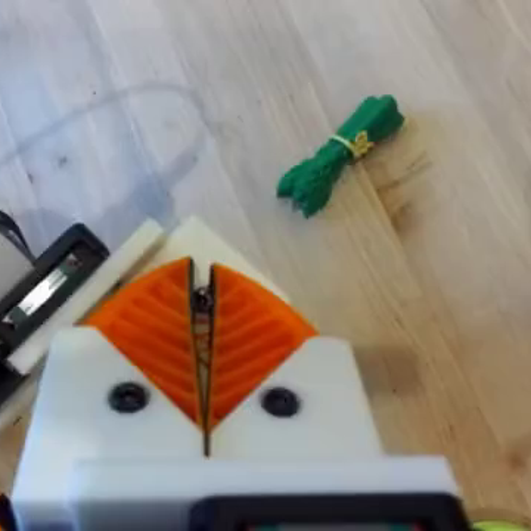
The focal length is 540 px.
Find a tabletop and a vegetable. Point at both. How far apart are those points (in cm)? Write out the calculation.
Tabletop: pixel (456, 310), depth ≈ 36.2 cm
Vegetable: pixel (338, 154), depth ≈ 36.3 cm
Offset across the image ≈ 13.2 cm
Depth offset = 36.3 - 36.2 = 0.1 cm
Total distance = √(offset across the image² + depth offset²) = √(13.2² + 0.1²) = 13.2 cm
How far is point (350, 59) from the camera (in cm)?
39.8
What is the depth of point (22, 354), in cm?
18.7
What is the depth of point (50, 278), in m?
0.19
